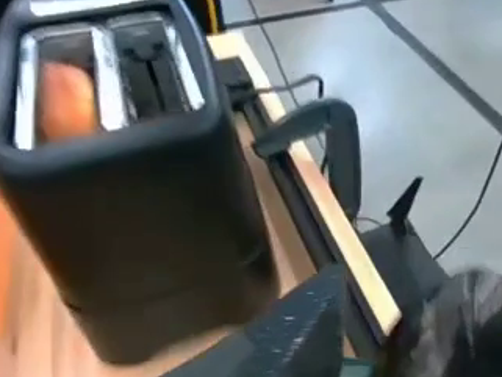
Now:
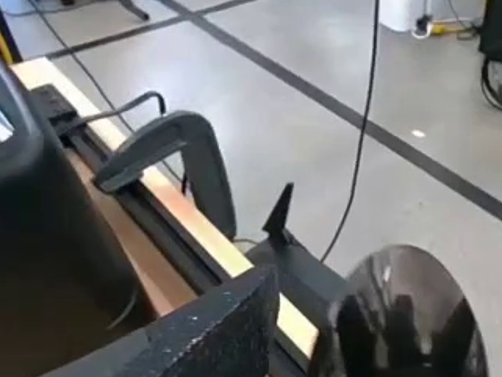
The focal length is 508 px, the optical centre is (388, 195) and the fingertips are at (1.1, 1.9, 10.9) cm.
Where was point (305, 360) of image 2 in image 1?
[381, 334]
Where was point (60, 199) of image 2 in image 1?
[222, 159]
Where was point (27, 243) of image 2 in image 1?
[193, 187]
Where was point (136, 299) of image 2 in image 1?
[262, 249]
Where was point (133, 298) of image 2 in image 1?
[260, 247]
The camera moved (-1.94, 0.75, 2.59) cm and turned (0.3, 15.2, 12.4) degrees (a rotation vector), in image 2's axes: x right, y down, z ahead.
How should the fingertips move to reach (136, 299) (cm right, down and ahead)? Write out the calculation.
Match in image 1: (262, 249)
Lens distortion: small, but the shift is too small to rely on once the turn is undone
Estimated depth ≈ 26.3 cm
Right of the camera ≈ -13.2 cm
Down from the camera ≈ 5.5 cm
Offset = (right, down, depth) − fingertips = (-13.2, 5.5, 26.3) − (1.1, 1.9, 10.9) = (-14.3, 3.6, 15.4) cm
If I closed now, would that point be between the fingertips? no
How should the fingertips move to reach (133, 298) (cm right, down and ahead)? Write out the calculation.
Match in image 1: (260, 247)
Lens distortion: small, but the shift is too small to rely on once the turn is undone
Estimated depth ≈ 25.9 cm
Right of the camera = (x − centre x) × depth ÷ focal length = (133 − 388) × 25.9 ÷ 508 = -13.0 cm
Down from the camera = (y − centre y) × depth ÷ focal length = (298 − 195) × 25.9 ÷ 508 = 5.3 cm
Offset = (right, down, depth) − fingertips = (-13.0, 5.3, 25.9) − (1.1, 1.9, 10.9) = (-14.1, 3.4, 15.0) cm
If I closed now, would that point be between the fingertips? no
